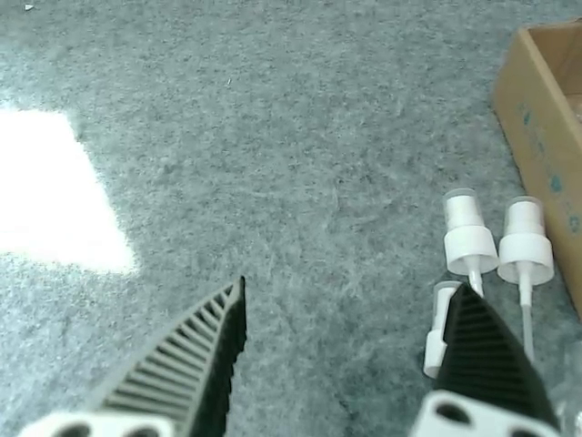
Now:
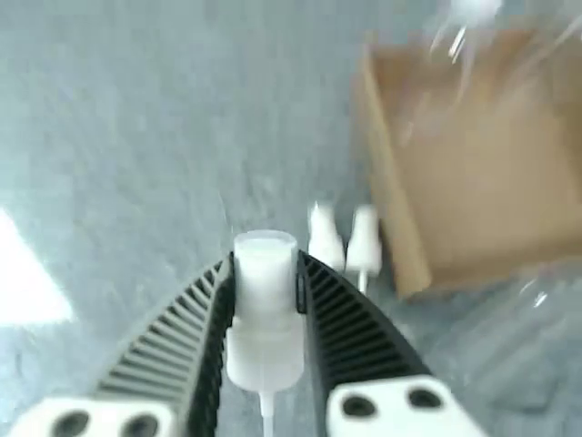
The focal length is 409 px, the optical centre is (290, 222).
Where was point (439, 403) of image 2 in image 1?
on the gripper
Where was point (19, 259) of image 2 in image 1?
[85, 203]
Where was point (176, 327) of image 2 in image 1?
on the gripper
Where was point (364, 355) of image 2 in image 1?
on the gripper
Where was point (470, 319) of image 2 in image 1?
out of view
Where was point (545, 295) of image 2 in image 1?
out of view
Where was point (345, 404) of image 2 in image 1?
on the gripper
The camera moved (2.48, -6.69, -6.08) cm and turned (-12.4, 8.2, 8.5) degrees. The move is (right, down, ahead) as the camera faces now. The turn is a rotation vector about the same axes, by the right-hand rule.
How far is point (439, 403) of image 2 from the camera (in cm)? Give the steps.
Match in image 1: it moves with the camera, so can't triangulate
Estimated depth ≈ 7.5 cm
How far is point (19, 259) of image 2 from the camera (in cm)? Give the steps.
Match in image 1: (85, 203)
Lens distortion: small
Corrected for the turn = (85, 203) rotated by (12.4, -8.2, -8.5) degrees = (-9, 146)
Disparity in y = 146 - 259 = -113 px
Pixels from centre = 146 - 222 = -76 px
Depth = (focal length · move down - pixels from centre · move ahead) / disparity = (409 · (-6.69) - (-76) · (-6.08)) / (-113) = (-2736.21 - 462.08) / (-113) = -3198.29 / (-113) = 28.3 cm
